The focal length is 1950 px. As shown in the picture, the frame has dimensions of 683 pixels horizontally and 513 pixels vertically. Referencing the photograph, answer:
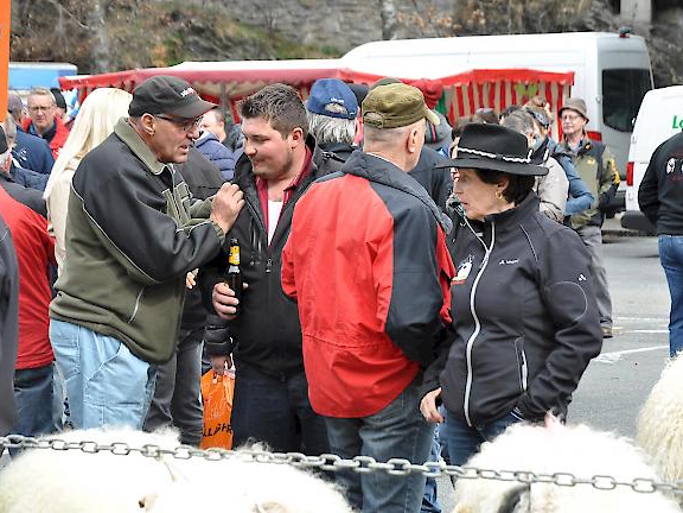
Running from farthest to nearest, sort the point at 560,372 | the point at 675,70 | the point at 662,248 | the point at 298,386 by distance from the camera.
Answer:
the point at 675,70
the point at 662,248
the point at 298,386
the point at 560,372

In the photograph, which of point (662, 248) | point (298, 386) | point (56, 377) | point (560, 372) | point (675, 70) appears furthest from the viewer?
point (675, 70)

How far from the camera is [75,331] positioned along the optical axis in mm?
8087

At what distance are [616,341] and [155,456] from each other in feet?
44.2

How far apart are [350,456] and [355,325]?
2.18 ft

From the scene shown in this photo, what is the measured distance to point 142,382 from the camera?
827 cm

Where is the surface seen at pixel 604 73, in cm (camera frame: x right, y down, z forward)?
(450, -314, 3338)

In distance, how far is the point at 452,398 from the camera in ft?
22.9

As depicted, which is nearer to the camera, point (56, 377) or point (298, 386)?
point (298, 386)

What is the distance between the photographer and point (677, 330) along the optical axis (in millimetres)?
14724

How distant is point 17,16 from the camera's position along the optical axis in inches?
1949

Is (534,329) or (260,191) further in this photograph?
(260,191)

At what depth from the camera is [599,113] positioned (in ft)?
110

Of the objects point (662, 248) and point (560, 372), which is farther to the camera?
point (662, 248)

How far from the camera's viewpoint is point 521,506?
5.55 m

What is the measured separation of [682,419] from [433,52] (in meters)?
27.1

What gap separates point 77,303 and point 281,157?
3.42ft

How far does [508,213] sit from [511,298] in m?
0.35

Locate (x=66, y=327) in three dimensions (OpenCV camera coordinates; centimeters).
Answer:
(-114, 29, 811)

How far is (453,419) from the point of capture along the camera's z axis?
7.21 metres

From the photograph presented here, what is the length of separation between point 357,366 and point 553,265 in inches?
32.9

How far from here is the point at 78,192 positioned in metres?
7.98

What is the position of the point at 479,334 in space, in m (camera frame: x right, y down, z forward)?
(0.49, 0.28, 6.95)
